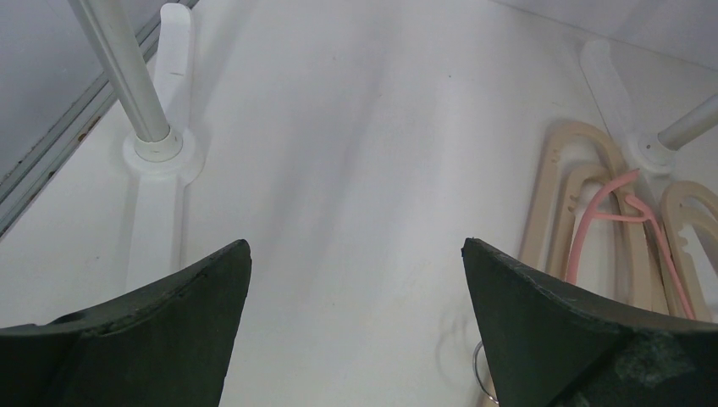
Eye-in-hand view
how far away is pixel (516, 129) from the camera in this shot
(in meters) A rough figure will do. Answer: Looks like 0.41 meters.
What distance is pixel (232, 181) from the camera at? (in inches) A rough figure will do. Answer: About 13 inches.
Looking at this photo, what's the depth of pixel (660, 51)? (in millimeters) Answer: 527 millimeters from the camera.
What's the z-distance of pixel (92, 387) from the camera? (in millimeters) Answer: Somewhere near 63 millimeters.
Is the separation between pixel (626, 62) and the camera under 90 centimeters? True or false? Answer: True.
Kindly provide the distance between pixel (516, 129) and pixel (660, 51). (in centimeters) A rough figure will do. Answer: About 32 centimeters.
